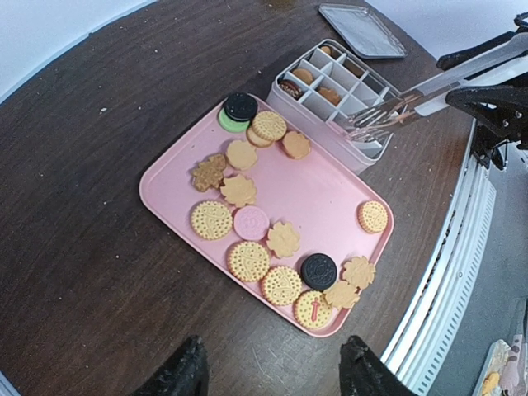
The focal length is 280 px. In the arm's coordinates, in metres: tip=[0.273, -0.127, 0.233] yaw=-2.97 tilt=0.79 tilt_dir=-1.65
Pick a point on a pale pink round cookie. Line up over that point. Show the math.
Pale pink round cookie: at (252, 220)
Spot straight below the gripper: (227, 315)
Gap right in the image ~ 0.026 m
Gap up in the image ~ 0.113 m
Image right, in the arm's axes = (cos(yaw), sin(yaw)) = (cos(-2.97), sin(-2.97)) = (-0.985, -0.171)
Image up, in the arm's axes = (-sin(yaw), cos(yaw)) = (0.171, -0.985)
Move = gap right * image right + gap up * image up = 0.026 * (-0.985, -0.171) + 0.113 * (0.171, -0.985) = (-0.006, -0.116) m
Goal = tip + move = (0.273, -0.127) + (-0.006, -0.116) = (0.267, -0.243) m
Distance to move = sqrt((-0.006)**2 + (-0.116)**2) = 0.116 m
Already lined up (within 0.02 m)? 0.116 >= 0.02, so no
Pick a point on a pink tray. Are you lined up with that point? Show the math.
Pink tray: at (312, 193)
Spot straight below the gripper: (227, 315)
Gap right in the image ~ 0.108 m
Gap up in the image ~ 0.159 m
Image right, in the arm's axes = (cos(yaw), sin(yaw)) = (cos(-2.97), sin(-2.97)) = (-0.985, -0.171)
Image up, in the arm's axes = (-sin(yaw), cos(yaw)) = (0.171, -0.985)
Move = gap right * image right + gap up * image up = 0.108 * (-0.985, -0.171) + 0.159 * (0.171, -0.985) = (-0.079, -0.175) m
Goal = tip + move = (0.273, -0.127) + (-0.079, -0.175) = (0.194, -0.302) m
Distance to move = sqrt((-0.079)**2 + (-0.175)**2) = 0.192 m
Lined up (within 0.02 m)? 0.192 >= 0.02, so no
